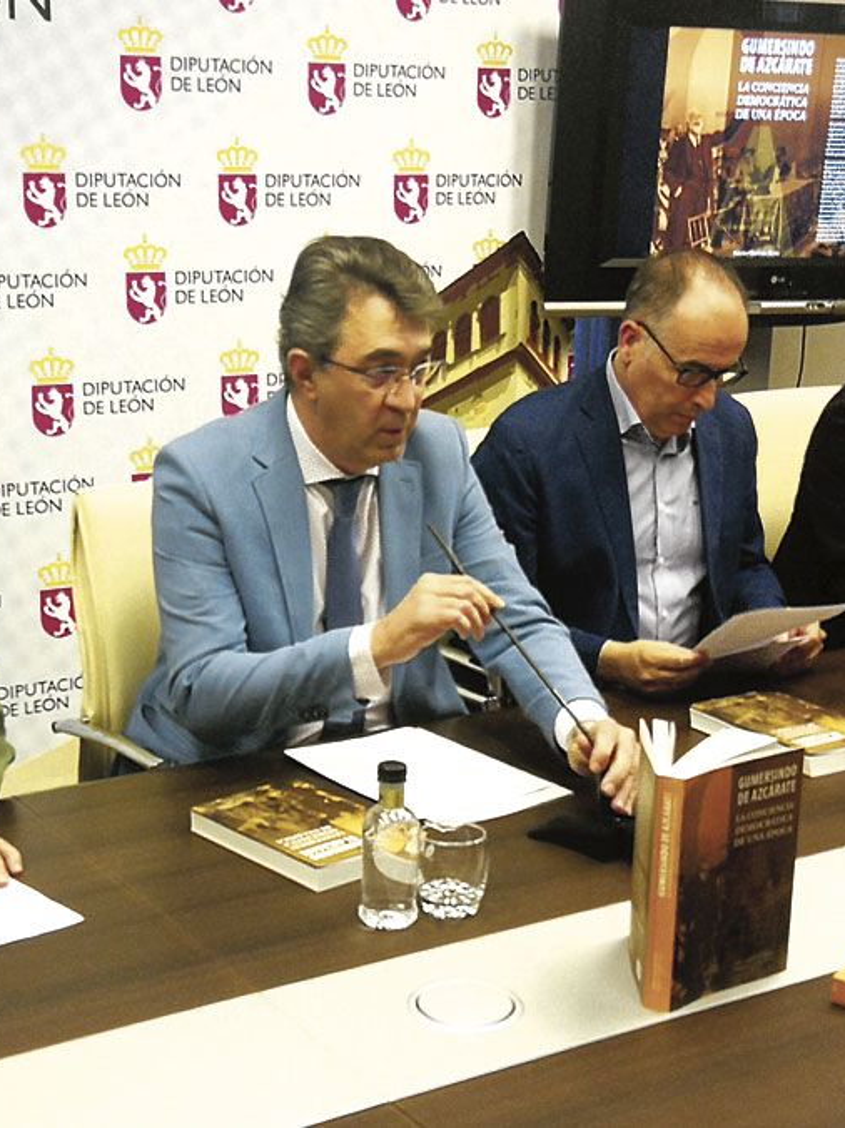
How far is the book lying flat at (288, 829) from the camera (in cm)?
170.7
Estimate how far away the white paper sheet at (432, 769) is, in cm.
191.0
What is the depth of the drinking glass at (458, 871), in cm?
158.5
